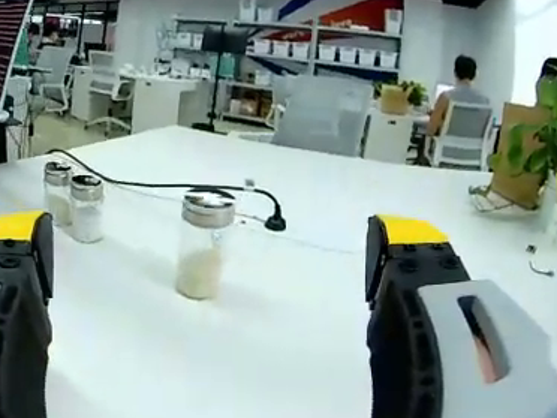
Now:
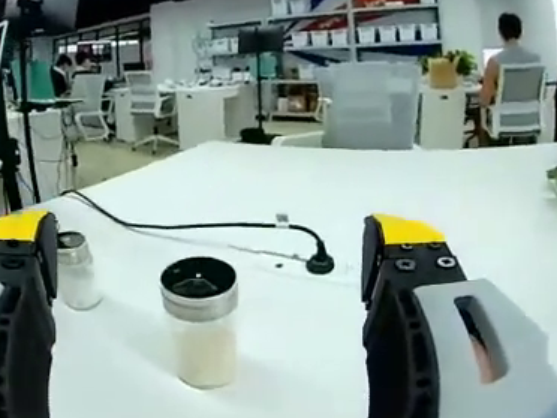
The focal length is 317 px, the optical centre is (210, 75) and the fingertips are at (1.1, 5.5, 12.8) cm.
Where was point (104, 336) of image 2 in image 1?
[104, 268]
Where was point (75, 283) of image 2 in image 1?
[84, 220]
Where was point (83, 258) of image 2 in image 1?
[97, 197]
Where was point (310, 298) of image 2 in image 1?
[269, 249]
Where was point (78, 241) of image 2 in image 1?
[95, 181]
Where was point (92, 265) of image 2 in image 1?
[101, 206]
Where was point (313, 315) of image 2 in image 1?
[272, 261]
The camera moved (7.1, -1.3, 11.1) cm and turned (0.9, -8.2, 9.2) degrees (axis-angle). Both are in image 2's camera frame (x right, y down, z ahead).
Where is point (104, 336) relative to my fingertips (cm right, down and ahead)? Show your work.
Same point in image 1: (104, 268)
Lens distortion: too large to triangulate
Depth by eye: about 22.4 cm
Right of the camera: about -10.7 cm
Down from the camera: about 26.2 cm
From the fingertips = (right, down, depth) - fingertips = (-10.7, 26.2, 22.4) - (1.1, 5.5, 12.8) = (-11.8, 20.7, 9.6) cm
Between the fingers? no
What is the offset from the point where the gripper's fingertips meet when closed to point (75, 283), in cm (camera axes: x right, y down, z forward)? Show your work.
Same point in image 1: (84, 220)
Lens distortion: too large to triangulate
Depth by eye: about 26.4 cm
Right of the camera: about -14.5 cm
Down from the camera: about 22.4 cm
From the fingertips = (right, down, depth) - fingertips = (-14.5, 22.4, 26.4) - (1.1, 5.5, 12.8) = (-15.6, 16.9, 13.6) cm
Between the fingers? no
